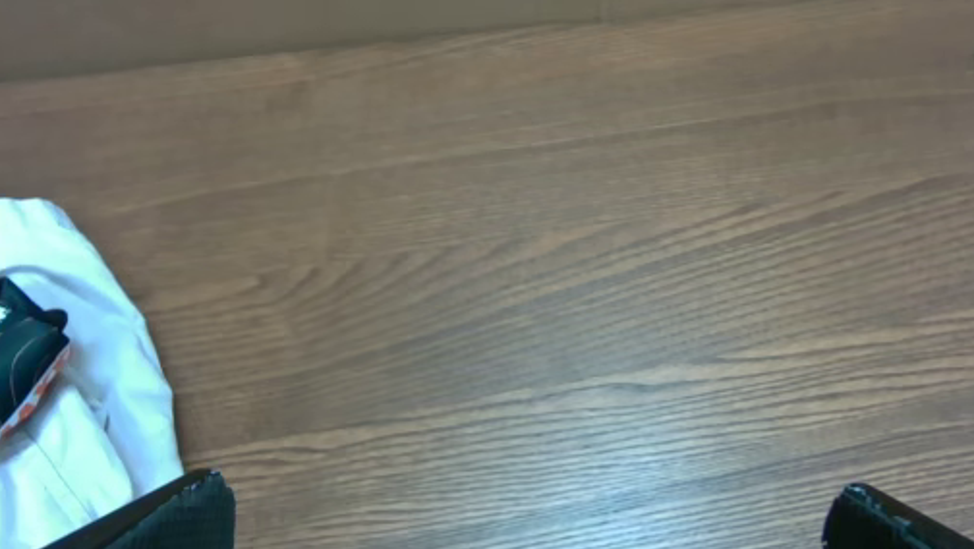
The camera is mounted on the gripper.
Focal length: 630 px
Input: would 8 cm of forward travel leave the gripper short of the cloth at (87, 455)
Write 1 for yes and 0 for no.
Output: 1
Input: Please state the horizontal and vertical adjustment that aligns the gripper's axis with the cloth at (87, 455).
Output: left by 21.6 cm, down by 13.6 cm
